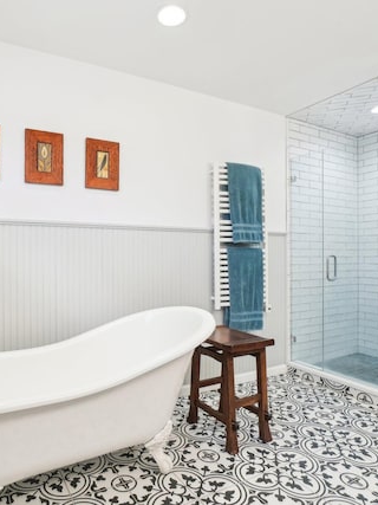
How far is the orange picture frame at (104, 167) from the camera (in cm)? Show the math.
Edge pixels: (102, 140), (102, 190)
Real span: about 35.8 cm
Apparent span = 190 - 140 = 50 px
Focal length: about 350 px
Distance from the camera = focal length * real span / apparent span = 350 * 35.8 / 50 = 250.6 cm
